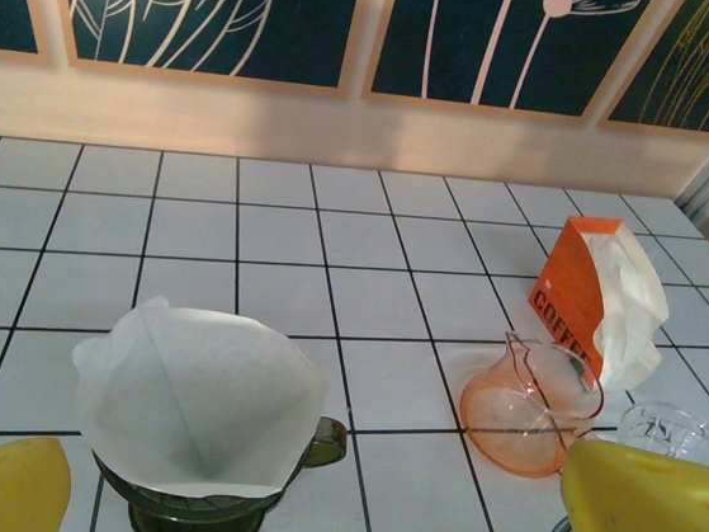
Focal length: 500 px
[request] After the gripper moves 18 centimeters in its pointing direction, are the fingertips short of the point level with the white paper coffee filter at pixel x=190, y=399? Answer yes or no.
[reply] no
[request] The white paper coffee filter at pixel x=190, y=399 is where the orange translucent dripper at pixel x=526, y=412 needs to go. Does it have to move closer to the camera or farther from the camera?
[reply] closer
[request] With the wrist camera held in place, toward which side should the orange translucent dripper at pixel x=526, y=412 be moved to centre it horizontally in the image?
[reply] left
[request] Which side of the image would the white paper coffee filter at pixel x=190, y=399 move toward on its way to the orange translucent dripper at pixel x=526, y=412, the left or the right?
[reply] right
